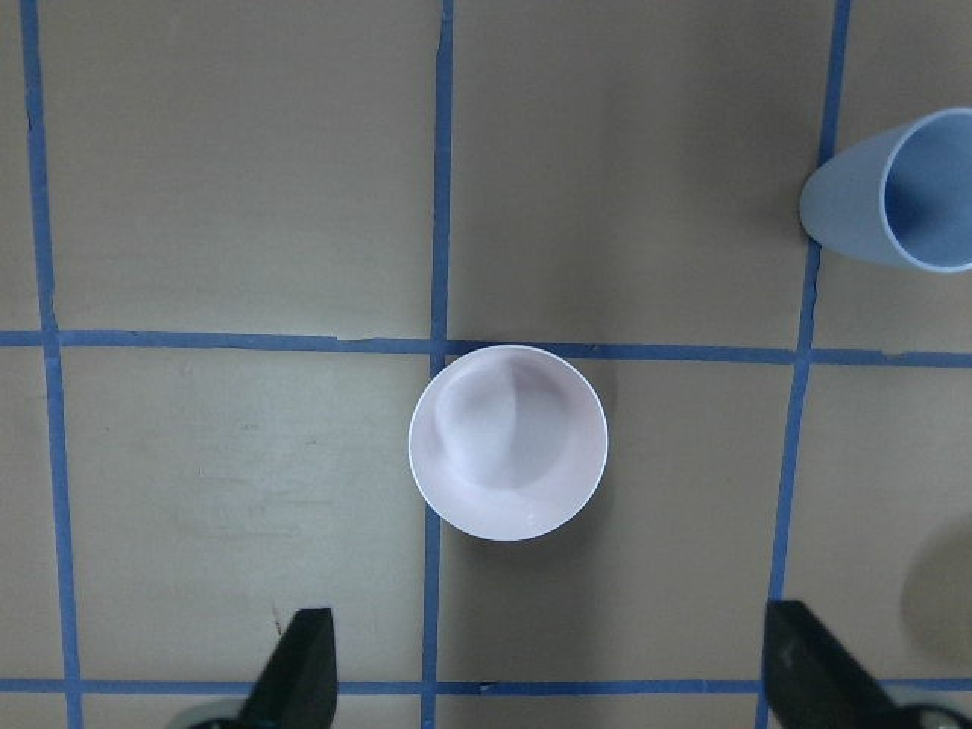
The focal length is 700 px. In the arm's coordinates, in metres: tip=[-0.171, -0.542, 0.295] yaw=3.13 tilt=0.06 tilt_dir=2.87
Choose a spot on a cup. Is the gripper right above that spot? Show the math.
Cup: at (916, 205)
Where the gripper would land: (485, 397)
Offset right in the picture: about 0.257 m
Offset up in the picture: about 0.115 m
Picture right, in the arm's axes = (cos(yaw), sin(yaw)) = (cos(3.13), sin(3.13)) = (-1.000, 0.012)
Picture up, in the arm's axes = (-sin(yaw), cos(yaw)) = (-0.012, -1.000)
Move = offset right * picture right + offset up * picture up = 0.257 * (-1.000, 0.012) + 0.115 * (-0.012, -1.000) = (-0.258, -0.112) m
New position = tip + move = (-0.171, -0.542) + (-0.258, -0.112) = (-0.429, -0.654) m
Length of the move = sqrt((-0.258)^2 + (-0.112)^2) = 0.281 m
Lined up (within 0.02 m)? 0.281 >= 0.02, so no
